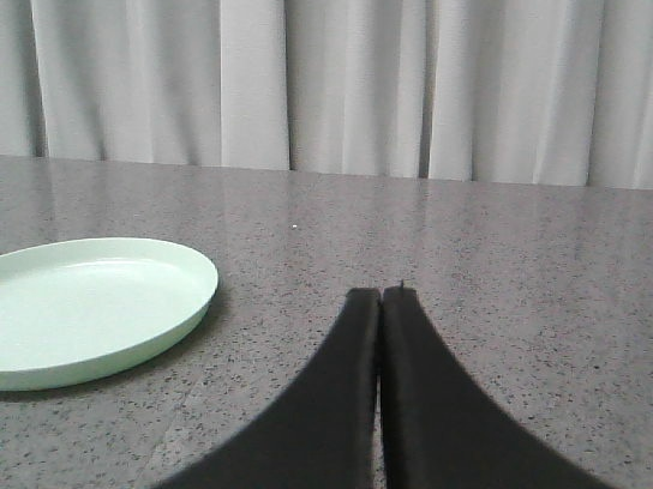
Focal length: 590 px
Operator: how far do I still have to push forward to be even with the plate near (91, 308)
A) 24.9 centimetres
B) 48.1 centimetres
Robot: A
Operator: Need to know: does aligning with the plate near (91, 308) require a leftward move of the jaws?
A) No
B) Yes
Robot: B
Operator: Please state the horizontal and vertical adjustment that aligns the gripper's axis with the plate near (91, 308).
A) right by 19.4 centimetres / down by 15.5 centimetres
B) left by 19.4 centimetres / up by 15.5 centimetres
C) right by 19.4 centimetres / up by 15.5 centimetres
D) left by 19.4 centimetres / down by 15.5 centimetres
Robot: D
